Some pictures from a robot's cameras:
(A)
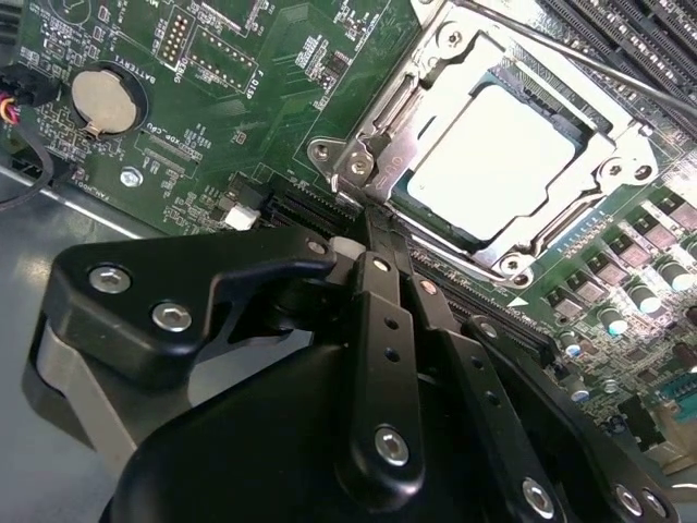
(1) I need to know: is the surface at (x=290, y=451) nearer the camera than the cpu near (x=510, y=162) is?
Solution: Yes
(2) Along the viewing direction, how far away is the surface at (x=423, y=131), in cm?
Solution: 13.4cm, roughly.
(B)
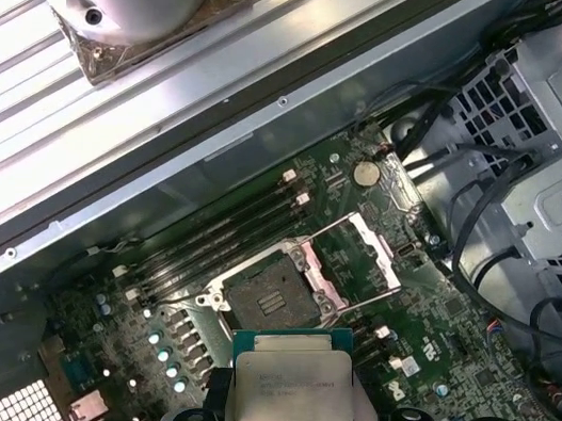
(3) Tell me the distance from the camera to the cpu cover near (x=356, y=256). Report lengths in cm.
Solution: Maybe 33.1cm.
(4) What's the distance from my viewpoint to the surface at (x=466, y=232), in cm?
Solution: Close to 28.7cm.
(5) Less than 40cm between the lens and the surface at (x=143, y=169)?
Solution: Yes
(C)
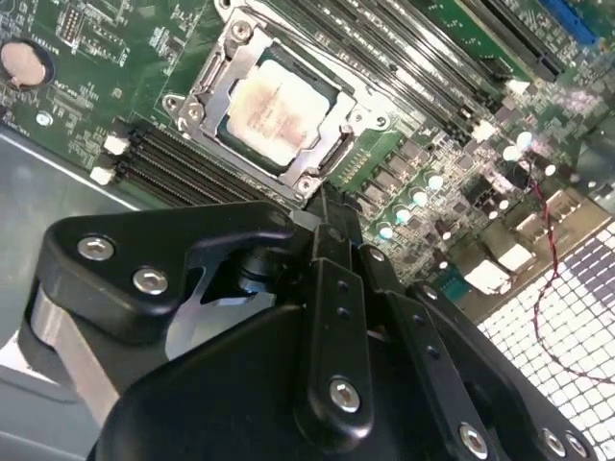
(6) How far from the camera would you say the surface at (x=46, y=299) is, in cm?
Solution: 6.9cm, roughly.
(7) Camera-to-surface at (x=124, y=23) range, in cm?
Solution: 17.7cm or so.
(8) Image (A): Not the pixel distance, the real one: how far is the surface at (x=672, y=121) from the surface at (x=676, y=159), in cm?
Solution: Somewhere around 1.4cm.
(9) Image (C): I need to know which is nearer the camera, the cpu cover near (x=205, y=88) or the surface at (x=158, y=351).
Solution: The surface at (x=158, y=351) is closer.
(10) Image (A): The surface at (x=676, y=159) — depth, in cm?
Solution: It's about 14.2cm away.
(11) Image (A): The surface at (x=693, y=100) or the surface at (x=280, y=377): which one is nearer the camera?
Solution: I'd say the surface at (x=280, y=377).
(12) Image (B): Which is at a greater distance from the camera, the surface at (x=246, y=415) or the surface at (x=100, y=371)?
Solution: The farther one is the surface at (x=100, y=371).
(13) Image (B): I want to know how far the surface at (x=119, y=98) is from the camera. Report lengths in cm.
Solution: Estimated at 36.7cm.
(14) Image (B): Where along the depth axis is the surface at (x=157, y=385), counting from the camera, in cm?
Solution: It's roughly 31.9cm from the lens.
